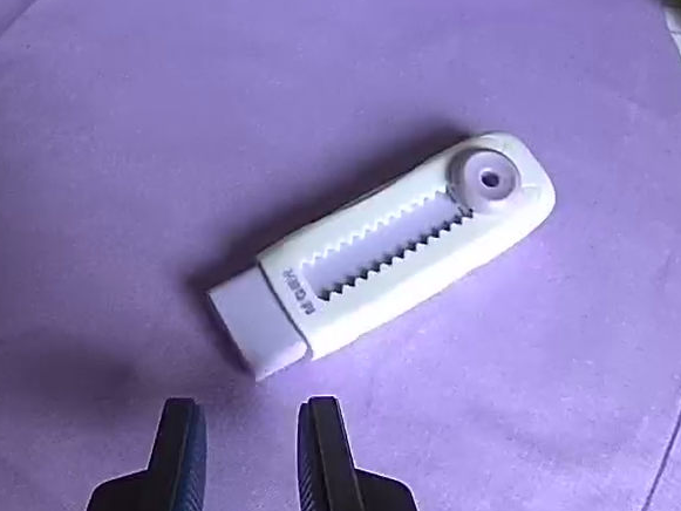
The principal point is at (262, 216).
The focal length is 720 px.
Please state where the white retractable eraser is relative to the camera as three numbers (x, y, z) in mm, using axes x right, y down, z forward. -> (25, 5, 146)
